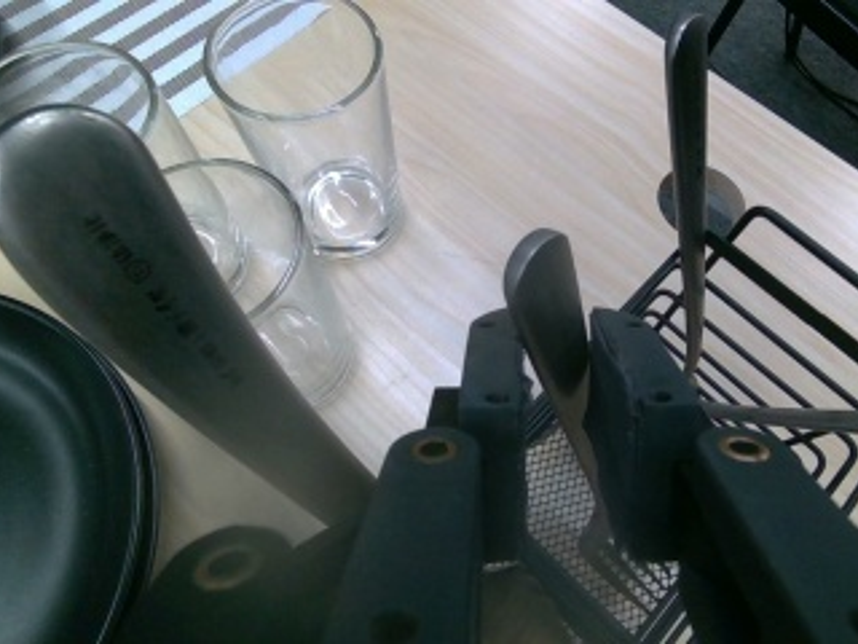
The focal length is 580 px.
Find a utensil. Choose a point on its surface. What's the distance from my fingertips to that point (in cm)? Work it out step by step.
Where the fingertips would meet: at (551, 354), depth ≈ 11.2 cm
Utensil: at (89, 229), depth ≈ 6.5 cm
Forward = object depth - fingertip depth = 6.5 - 11.2 = -4.7 cm
Right of the fingertips ≈ -5.5 cm
Down from the fingertips ≈ -1.7 cm
Straight-line distance = √(forward² + right² + down²) = √((-4.7)² + (-5.5)² + (-1.7)²) = 7.4 cm
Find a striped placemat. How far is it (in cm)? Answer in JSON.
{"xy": [156, 28], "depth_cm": 34.7}
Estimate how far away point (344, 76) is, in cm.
25.3
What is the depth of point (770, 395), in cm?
28.6
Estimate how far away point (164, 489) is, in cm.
25.3
